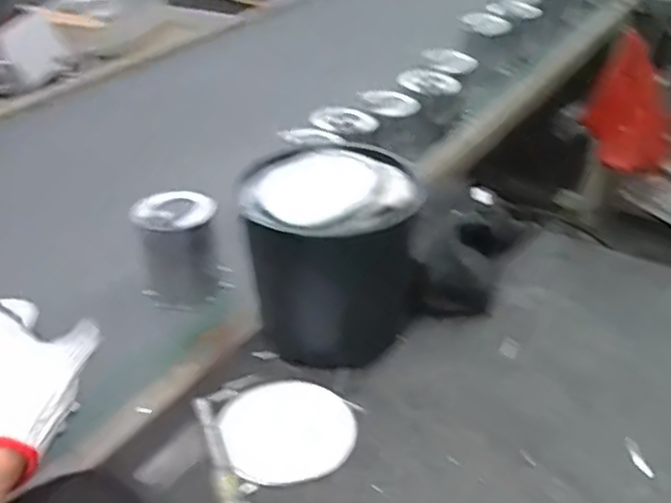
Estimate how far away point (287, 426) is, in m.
0.650
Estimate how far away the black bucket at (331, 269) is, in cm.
73.2
